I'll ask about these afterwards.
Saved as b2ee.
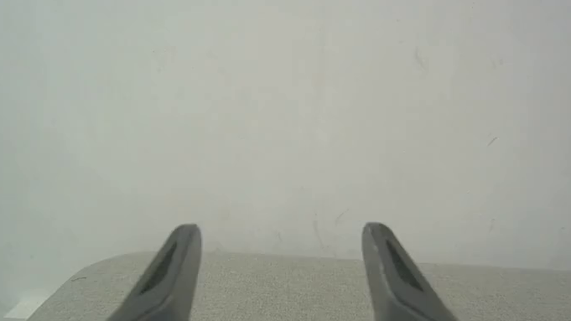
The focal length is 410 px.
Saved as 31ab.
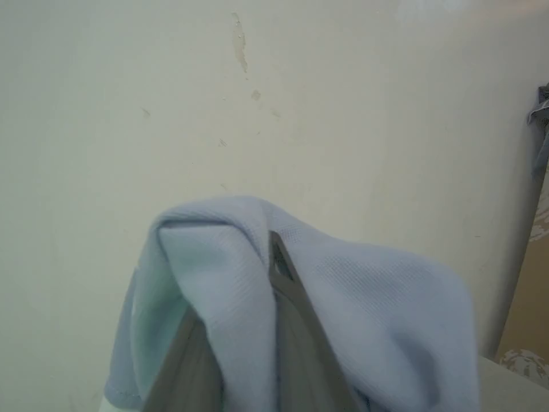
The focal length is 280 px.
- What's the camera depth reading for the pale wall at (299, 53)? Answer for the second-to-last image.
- 0.547m
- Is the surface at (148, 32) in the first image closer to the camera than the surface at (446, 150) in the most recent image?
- yes
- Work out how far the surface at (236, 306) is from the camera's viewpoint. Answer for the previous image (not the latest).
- 0.400m
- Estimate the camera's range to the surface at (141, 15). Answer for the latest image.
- 0.360m
